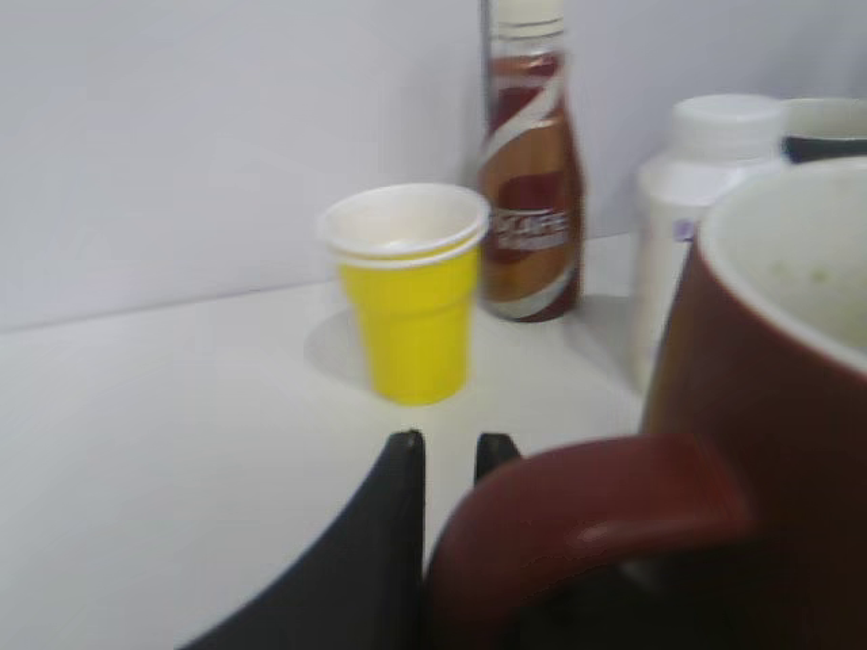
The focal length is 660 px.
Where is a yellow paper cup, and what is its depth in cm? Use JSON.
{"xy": [408, 274], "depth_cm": 26.2}
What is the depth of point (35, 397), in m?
0.335
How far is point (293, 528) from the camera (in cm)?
24.6
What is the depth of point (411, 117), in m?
0.383
